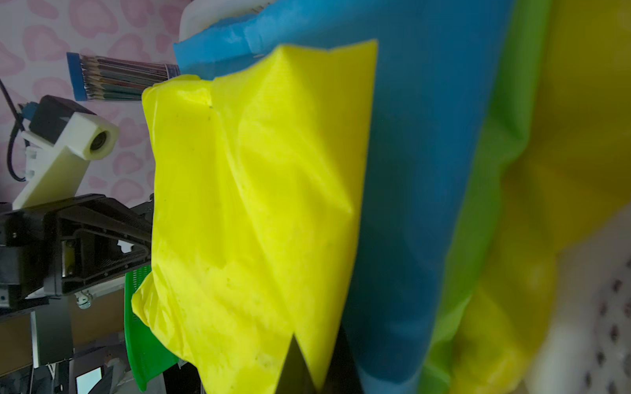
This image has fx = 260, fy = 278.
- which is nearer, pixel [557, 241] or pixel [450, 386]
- pixel [557, 241]
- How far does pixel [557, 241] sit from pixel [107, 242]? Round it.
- 0.28 m
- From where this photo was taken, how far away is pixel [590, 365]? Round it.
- 0.10 m
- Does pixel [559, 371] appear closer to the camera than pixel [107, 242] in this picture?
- yes
